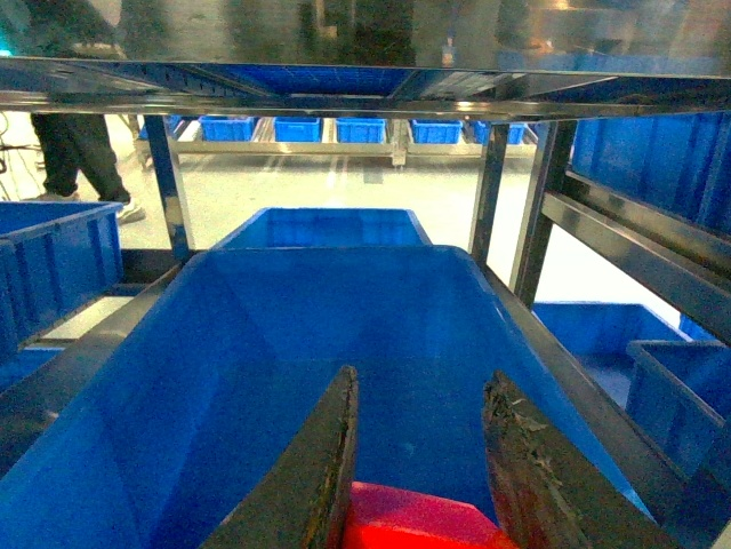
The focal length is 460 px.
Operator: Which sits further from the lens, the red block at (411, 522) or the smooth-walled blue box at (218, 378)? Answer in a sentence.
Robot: Of the pair the smooth-walled blue box at (218, 378) and the red block at (411, 522), the one farther out is the smooth-walled blue box.
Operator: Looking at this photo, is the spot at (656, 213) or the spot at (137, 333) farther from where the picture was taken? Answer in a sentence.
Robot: Of the spot at (656, 213) and the spot at (137, 333), the more remote from the camera is the spot at (656, 213).
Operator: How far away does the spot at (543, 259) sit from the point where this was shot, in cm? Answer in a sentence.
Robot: The distance between the lens and the spot at (543, 259) is 98.8 centimetres.
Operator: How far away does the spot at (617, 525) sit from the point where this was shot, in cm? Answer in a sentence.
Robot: The z-distance from the camera to the spot at (617, 525) is 6.2 centimetres.
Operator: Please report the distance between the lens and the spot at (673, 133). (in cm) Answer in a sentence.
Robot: The depth at the spot at (673, 133) is 65.3 centimetres.
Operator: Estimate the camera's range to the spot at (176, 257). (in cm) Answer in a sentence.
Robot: Relative to the camera, the spot at (176, 257) sits at a depth of 100.2 centimetres.
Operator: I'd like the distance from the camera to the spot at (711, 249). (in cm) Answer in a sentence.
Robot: The spot at (711, 249) is at a depth of 53.5 centimetres.
